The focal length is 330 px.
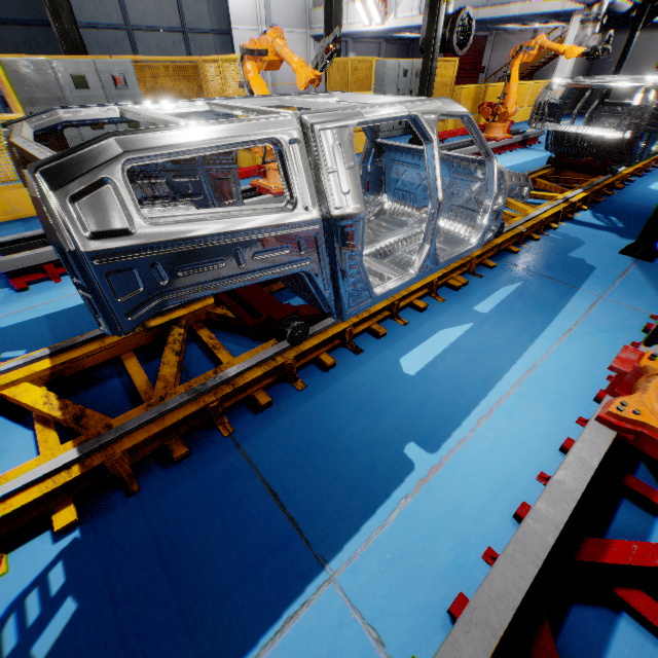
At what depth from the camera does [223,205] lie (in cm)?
330

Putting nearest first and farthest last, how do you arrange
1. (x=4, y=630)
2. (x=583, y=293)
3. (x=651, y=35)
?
(x=4, y=630) < (x=583, y=293) < (x=651, y=35)

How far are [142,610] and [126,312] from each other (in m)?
1.44

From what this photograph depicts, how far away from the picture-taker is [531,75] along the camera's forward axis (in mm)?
24609

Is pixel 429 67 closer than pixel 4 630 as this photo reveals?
No

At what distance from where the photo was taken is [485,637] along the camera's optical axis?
1221mm

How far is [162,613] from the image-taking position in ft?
5.18

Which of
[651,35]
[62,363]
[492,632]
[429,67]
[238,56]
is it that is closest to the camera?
[492,632]

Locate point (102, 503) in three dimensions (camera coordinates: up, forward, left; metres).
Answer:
(-1.05, 1.98, 1.37)

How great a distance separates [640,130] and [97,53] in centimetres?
1574

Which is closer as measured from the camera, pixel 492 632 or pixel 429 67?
pixel 492 632

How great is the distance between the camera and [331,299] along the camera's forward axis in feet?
7.61

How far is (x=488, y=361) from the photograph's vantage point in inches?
114

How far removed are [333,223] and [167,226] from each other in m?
0.94

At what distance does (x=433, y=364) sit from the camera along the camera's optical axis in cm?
288

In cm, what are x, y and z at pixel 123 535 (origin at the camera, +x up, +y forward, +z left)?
(-116, 185, 115)

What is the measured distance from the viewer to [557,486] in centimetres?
166

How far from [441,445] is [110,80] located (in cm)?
887

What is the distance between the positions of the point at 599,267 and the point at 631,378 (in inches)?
110

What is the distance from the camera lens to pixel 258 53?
4.52m

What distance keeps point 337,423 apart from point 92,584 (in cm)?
159

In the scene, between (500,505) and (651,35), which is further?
(651,35)

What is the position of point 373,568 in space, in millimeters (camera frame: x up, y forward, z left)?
(-1247, 1717, -233)
